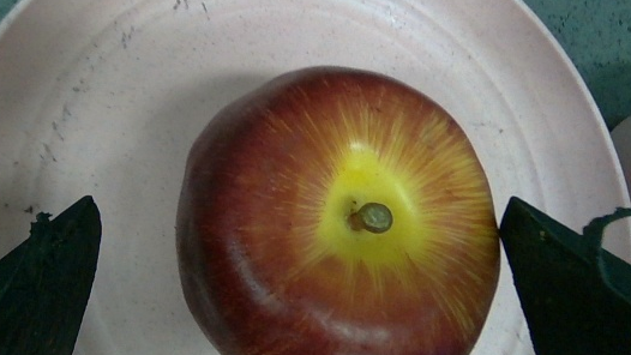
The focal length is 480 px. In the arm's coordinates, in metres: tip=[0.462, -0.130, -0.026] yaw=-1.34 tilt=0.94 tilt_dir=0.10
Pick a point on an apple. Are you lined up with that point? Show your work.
Apple: at (337, 234)
Spot straight below the gripper: (298, 213)
Error right in the picture ≈ 0.006 m
Error up in the picture ≈ -0.005 m
Picture right, in the arm's axes = (cos(yaw), sin(yaw)) = (cos(-1.34), sin(-1.34)) = (0.229, -0.973)
Picture up, in the arm's axes = (-sin(yaw), cos(yaw)) = (0.973, 0.229)
Move = error right * picture right + error up * picture up = 0.006 * (0.229, -0.973) + (-0.005) * (0.973, 0.229) = (-0.003, -0.007) m
New position = tip + move = (0.462, -0.130) + (-0.003, -0.007) = (0.459, -0.137) m
Distance to move = sqrt((-0.003)^2 + (-0.007)^2) = 0.008 m
Lined up (within 0.02 m)? 0.008 < 0.02, so yes
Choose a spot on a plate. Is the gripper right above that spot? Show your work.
Plate: at (168, 61)
Spot straight below the gripper: (298, 213)
Error right in the picture ≈ -0.030 m
Error up in the picture ≈ 0.062 m
Picture right, in the arm's axes = (cos(yaw), sin(yaw)) = (cos(-1.34), sin(-1.34)) = (0.229, -0.973)
Picture up, in the arm's axes = (-sin(yaw), cos(yaw)) = (0.973, 0.229)
Move = error right * picture right + error up * picture up = -0.030 * (0.229, -0.973) + 0.062 * (0.973, 0.229) = (0.053, 0.043) m
New position = tip + move = (0.462, -0.130) + (0.053, 0.043) = (0.515, -0.087) m
Distance to move = sqrt(0.053^2 + 0.043^2) = 0.068 m
Lined up (within 0.02 m)? 0.068 >= 0.02, so no
